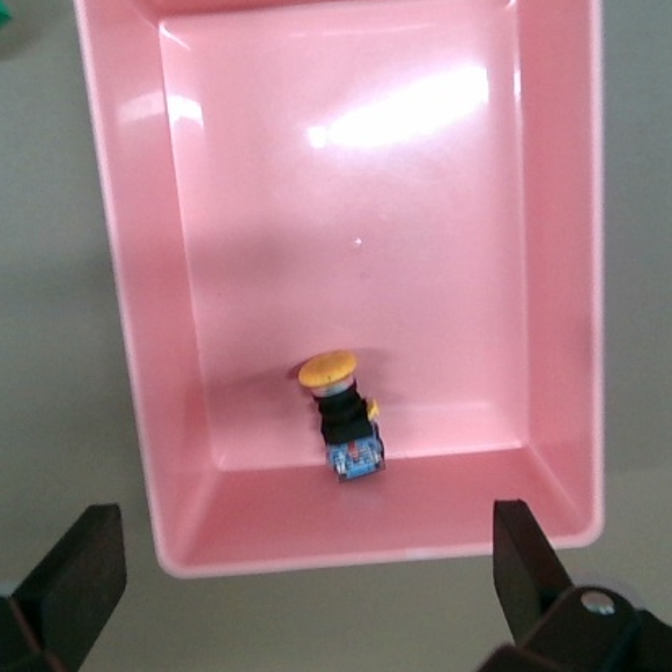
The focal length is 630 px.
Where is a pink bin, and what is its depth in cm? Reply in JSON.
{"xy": [344, 109], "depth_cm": 39.0}
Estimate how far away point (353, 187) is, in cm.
40.0
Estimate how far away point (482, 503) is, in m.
0.377
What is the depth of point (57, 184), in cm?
39.6
